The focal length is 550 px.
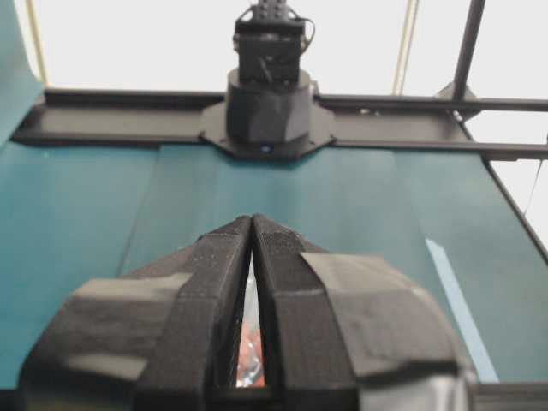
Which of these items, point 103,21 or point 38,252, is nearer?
point 38,252

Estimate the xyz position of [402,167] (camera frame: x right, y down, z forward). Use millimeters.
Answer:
(184, -46, 728)

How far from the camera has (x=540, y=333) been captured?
1.574 feet

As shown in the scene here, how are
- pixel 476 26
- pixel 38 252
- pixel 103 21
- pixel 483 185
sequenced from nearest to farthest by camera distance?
pixel 38 252 → pixel 483 185 → pixel 476 26 → pixel 103 21

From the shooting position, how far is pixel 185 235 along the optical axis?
587 mm

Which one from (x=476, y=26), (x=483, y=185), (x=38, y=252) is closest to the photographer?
(x=38, y=252)

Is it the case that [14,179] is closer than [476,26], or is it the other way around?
[14,179]

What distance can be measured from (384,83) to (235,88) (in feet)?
3.410

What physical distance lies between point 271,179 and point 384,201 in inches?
5.59

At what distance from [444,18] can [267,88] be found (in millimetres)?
1085

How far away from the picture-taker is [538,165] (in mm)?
773

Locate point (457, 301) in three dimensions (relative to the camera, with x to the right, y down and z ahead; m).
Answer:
(0.182, 0.094, 0.511)

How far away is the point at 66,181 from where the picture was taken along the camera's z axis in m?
0.683

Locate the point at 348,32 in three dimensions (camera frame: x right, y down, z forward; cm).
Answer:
(24.5, -48.9, 157.0)

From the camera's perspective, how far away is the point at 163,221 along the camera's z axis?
1.998 ft

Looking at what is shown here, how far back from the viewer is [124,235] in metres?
0.592

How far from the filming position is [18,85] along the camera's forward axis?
0.825 metres

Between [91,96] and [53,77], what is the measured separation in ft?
2.796

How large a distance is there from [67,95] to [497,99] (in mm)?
716

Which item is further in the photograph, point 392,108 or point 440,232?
point 392,108

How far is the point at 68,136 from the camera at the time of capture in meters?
0.768

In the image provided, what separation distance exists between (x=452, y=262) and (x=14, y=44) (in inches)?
27.70

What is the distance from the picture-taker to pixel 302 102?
74.5 cm
